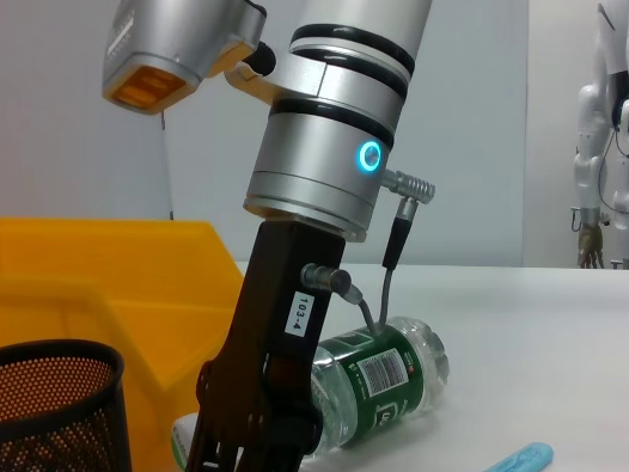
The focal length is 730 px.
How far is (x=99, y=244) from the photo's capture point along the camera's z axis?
52.6 cm

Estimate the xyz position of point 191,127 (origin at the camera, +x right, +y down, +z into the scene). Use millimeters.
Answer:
(-142, -126, 839)

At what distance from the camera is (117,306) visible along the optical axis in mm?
531

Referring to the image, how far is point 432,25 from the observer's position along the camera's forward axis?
0.76 meters

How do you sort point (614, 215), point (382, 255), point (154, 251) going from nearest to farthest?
point (154, 251)
point (382, 255)
point (614, 215)

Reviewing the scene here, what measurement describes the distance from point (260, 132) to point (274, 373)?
0.56 m

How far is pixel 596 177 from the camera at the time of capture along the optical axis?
7.361ft

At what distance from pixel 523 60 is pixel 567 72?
5.797ft

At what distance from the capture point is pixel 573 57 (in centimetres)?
235.9

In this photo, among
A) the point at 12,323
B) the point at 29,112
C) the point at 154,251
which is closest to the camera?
the point at 12,323

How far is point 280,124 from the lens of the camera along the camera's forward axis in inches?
12.04

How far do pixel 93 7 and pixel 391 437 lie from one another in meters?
0.50

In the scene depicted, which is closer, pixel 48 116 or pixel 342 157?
pixel 342 157

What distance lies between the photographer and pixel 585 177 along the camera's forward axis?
227.9 centimetres

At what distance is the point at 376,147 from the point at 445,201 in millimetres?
505

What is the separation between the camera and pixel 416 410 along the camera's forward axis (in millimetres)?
456

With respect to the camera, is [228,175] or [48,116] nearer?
[48,116]

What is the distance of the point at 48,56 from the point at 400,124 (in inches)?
14.21

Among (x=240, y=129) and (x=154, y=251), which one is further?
(x=240, y=129)

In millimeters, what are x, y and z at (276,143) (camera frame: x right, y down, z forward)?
(-16, -39, 304)

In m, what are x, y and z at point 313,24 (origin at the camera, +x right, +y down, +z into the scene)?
(0.000, -0.089, 0.308)

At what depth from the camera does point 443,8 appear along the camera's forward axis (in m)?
0.75

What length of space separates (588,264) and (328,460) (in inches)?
83.17
